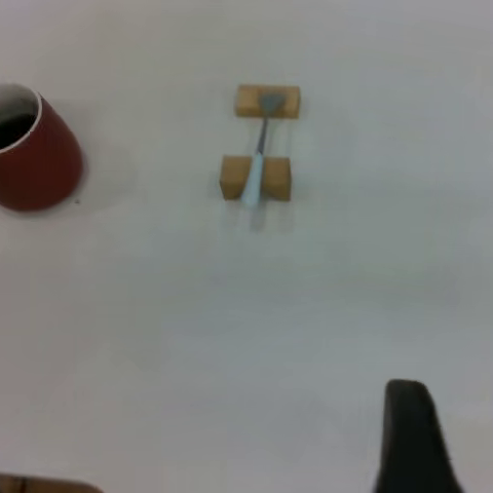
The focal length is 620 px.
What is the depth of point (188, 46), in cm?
67.2
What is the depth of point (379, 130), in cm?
60.4
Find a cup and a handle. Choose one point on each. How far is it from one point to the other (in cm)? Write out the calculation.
Cup: at (22, 153), depth ≈ 52.4 cm
Handle: at (250, 197), depth ≈ 54.4 cm
Difference across the image ≈ 19.1 cm
Depth difference = 54.4 - 52.4 = 2.0 cm
Distance = sqrt(difference across the image^2 + depth difference^2) = sqrt(19.1^2 + 2.0^2) = 19.2 cm
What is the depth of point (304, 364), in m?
0.500
